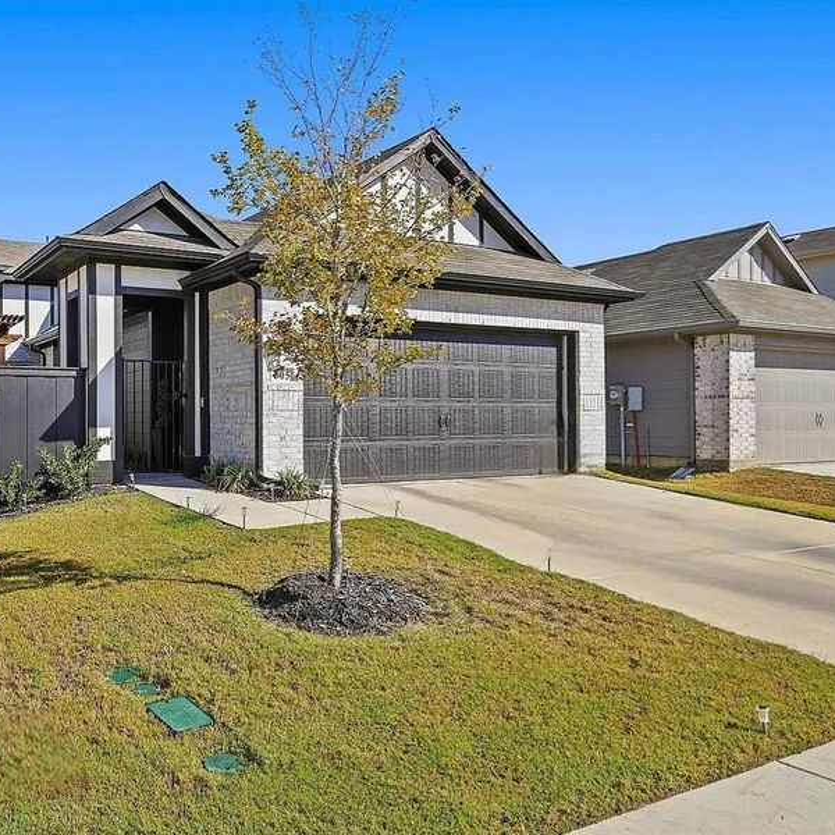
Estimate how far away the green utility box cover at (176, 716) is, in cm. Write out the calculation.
Endpoints: (146, 705), (213, 722)
Physical span ≈ 38.2 cm
Span in pixels = √((213 − 146)² + (722 − 705)²) = 69 px
Focal length ≈ 790 px
Depth = focal length × physical span / span in pixels = 790 × 38.2 / 69 = 437.4 cm
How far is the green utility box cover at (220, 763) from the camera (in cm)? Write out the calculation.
Endpoints: (202, 764), (241, 761)
Physical span ≈ 19.1 cm
Span in pixels = √((241 − 202)² + (764 − 761)²) = 39 px
Depth = focal length × physical span / span in pixels = 790 × 19.1 / 39 = 386.9 cm
